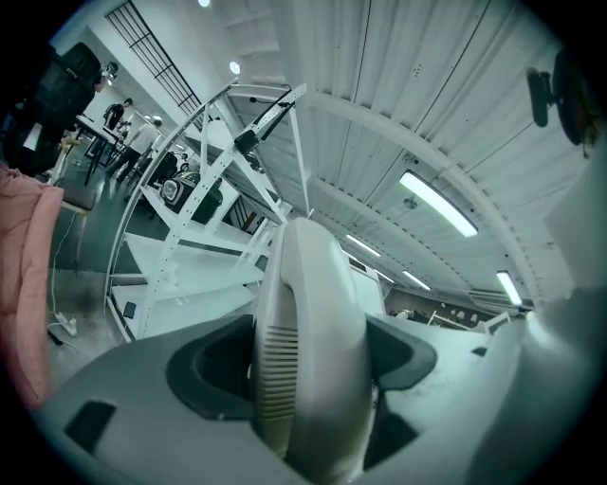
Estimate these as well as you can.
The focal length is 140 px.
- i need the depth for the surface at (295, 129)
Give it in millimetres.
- ~786 mm
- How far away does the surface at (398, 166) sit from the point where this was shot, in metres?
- ~1.625 m
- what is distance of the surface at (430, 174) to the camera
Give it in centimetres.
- ~137.6 cm
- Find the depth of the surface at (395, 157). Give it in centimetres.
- ~155.0 cm
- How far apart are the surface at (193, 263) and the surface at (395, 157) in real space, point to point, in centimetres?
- ~256.3 cm
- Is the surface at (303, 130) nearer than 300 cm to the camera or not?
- yes
